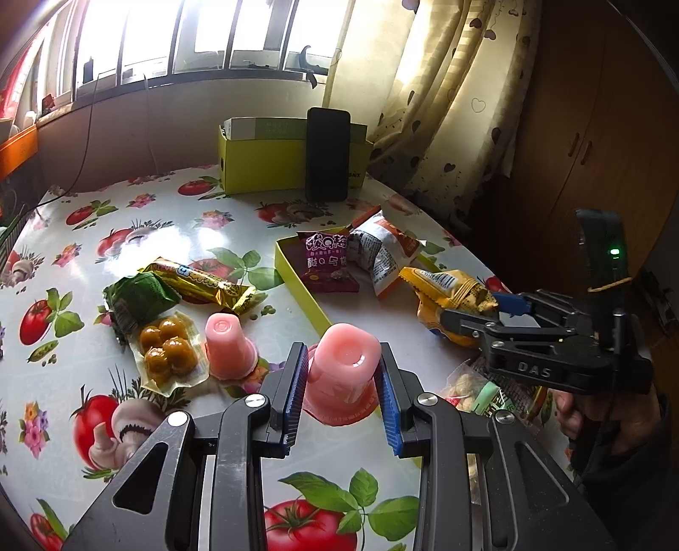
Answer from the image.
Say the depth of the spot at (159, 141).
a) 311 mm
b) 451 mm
b
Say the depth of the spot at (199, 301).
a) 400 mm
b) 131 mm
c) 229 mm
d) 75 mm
c
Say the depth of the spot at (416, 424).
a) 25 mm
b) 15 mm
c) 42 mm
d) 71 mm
d
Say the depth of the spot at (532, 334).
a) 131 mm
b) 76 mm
a
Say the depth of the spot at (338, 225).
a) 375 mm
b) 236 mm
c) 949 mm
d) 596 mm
a
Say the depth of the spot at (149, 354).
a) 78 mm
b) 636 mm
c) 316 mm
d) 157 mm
d
